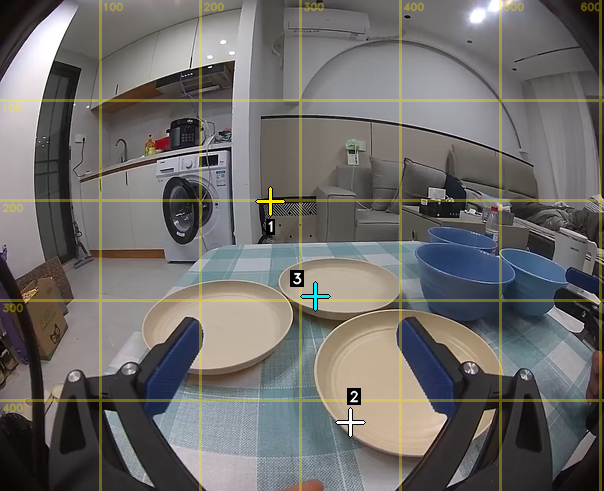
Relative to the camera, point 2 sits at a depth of 15 cm.
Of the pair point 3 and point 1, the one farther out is point 1.
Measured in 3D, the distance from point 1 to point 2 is 208 cm.
